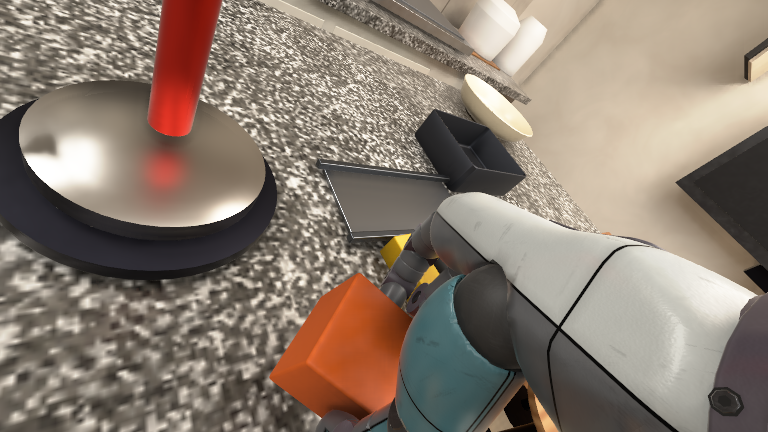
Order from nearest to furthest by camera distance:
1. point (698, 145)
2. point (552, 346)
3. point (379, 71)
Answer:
point (552, 346)
point (379, 71)
point (698, 145)

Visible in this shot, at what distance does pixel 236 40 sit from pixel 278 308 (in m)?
0.396

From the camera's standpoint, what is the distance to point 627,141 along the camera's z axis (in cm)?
225.9

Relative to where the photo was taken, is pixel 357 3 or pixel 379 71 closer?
pixel 379 71

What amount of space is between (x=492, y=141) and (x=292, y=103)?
0.412 metres

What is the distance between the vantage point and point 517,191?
2.330 feet

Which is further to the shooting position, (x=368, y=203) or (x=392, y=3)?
(x=392, y=3)

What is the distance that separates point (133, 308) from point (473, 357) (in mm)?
211

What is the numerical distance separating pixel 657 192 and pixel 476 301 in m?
2.717

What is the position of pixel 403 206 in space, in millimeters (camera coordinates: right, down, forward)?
(25, -12, 419)

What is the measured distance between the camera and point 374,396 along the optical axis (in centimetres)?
15.9

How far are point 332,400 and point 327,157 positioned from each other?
296 millimetres

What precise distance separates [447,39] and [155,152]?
1.401m

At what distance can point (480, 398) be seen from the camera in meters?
0.093

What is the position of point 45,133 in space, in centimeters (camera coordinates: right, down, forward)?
(-20.1, -4.9, 19.3)

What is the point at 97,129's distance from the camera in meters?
0.210

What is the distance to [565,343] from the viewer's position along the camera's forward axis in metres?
0.068

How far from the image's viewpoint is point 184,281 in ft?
0.739

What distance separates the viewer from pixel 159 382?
0.185 m

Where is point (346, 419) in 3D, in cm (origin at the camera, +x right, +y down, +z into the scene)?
(-1.8, 9.8, 15.6)

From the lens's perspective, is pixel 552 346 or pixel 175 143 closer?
pixel 552 346

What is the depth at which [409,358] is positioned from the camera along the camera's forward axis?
0.346 feet

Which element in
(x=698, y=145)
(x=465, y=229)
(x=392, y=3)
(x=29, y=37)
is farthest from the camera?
(x=698, y=145)
